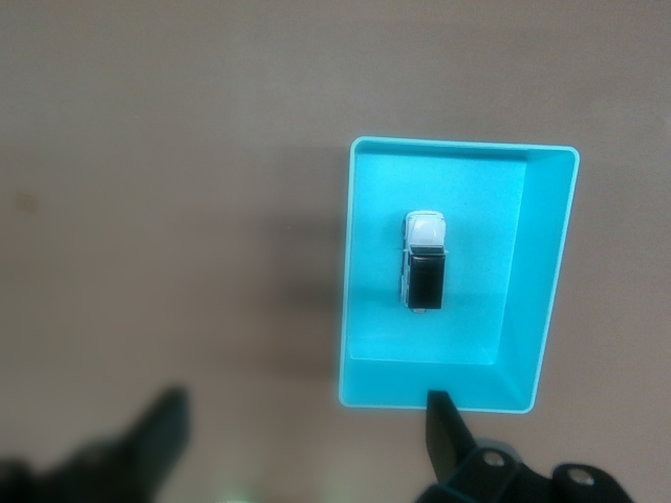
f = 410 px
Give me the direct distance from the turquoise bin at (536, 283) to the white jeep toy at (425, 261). approx 14 cm
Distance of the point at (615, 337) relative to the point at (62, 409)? It's about 83 cm.
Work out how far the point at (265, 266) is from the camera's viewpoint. It's 56 cm away.
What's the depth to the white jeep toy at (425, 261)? It's 49 cm away.
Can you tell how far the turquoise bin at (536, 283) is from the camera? Estimated at 49 cm.
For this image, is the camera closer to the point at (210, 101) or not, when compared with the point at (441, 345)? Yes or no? Yes
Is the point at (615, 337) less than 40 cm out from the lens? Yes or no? No
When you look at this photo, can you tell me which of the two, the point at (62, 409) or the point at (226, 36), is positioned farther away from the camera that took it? The point at (62, 409) is further.
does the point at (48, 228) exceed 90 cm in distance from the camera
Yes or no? No
